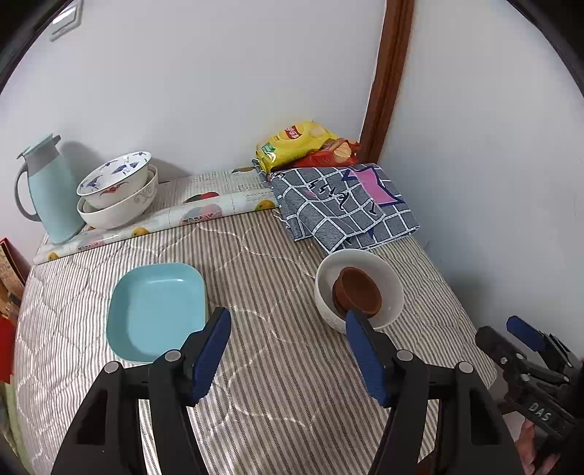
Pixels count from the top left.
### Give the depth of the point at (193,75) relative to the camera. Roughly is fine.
333mm.

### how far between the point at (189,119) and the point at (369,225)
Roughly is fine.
451mm.

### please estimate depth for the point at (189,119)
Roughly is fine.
407mm.

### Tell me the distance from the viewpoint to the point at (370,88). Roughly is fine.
485mm.

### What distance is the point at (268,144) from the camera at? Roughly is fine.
472mm.

